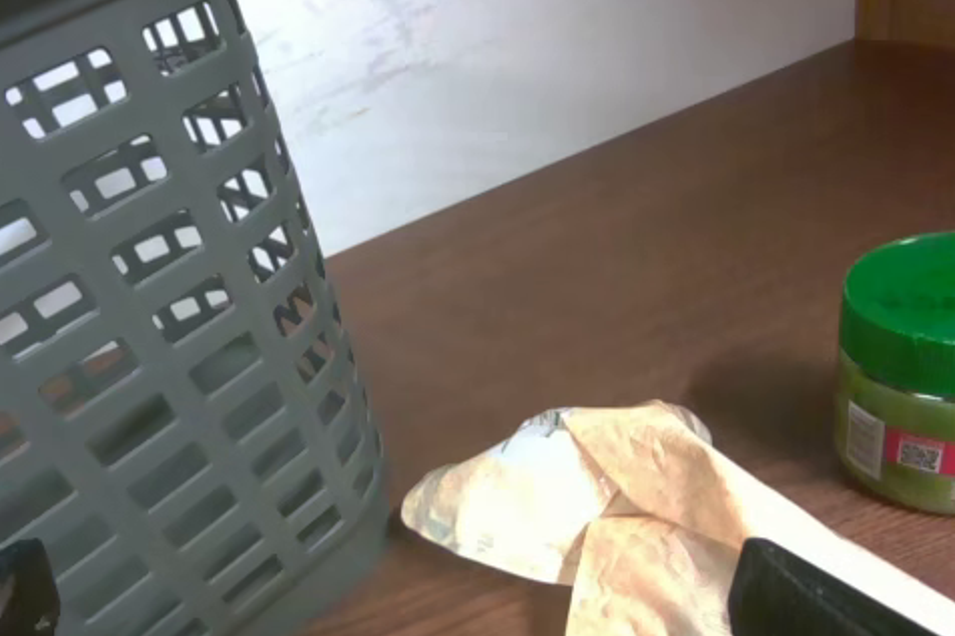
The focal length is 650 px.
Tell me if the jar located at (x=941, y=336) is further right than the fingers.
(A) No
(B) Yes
(B) Yes

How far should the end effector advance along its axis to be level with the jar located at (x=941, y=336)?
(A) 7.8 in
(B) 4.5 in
(B) 4.5 in

